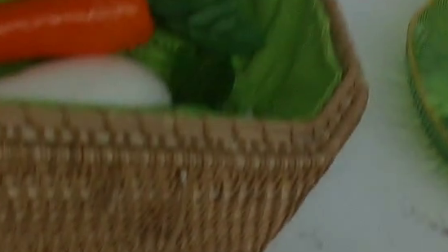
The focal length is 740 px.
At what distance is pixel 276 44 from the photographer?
42.9cm

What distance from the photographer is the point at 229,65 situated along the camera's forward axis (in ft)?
1.470

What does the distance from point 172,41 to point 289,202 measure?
0.144 metres

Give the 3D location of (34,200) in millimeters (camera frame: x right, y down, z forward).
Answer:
(-77, 30, 301)

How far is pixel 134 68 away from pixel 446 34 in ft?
0.973

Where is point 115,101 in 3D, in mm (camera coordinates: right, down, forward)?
(-58, -13, 394)

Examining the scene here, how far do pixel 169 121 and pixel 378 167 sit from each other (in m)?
0.254

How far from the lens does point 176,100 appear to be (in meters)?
0.449

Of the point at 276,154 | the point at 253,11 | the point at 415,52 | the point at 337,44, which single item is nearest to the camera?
the point at 276,154

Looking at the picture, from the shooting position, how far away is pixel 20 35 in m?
0.393

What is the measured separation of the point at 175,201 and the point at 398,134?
269 millimetres

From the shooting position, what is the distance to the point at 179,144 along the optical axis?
1.014 ft

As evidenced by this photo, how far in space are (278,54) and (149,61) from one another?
0.079m

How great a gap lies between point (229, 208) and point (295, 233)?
0.121 metres

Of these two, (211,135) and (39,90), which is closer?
(211,135)

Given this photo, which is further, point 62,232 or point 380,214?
point 380,214

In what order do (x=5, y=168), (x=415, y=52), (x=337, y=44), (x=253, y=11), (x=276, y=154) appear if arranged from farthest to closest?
(x=415, y=52), (x=253, y=11), (x=337, y=44), (x=276, y=154), (x=5, y=168)

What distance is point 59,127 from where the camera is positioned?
0.931 feet

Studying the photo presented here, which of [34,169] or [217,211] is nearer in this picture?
[34,169]

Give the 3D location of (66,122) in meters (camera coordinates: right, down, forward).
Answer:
(-0.061, -0.001, 0.285)

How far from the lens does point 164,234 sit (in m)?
0.348

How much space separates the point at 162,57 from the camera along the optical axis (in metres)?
0.448

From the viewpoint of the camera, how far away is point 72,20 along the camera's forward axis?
400mm
